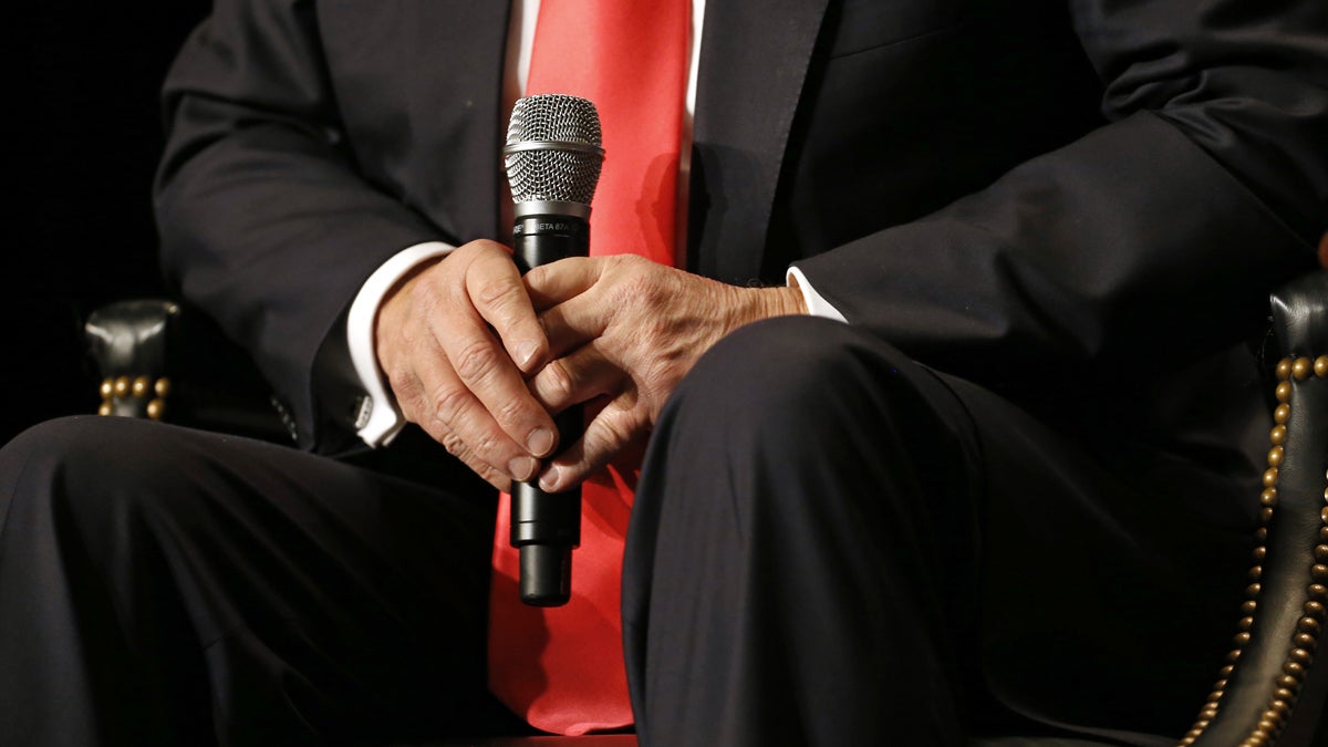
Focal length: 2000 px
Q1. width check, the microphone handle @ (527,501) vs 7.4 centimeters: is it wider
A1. No

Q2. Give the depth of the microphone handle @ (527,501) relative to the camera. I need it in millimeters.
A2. I'd say 1015 millimeters.

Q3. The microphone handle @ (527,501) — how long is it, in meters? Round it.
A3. Around 0.20 meters, longest side.

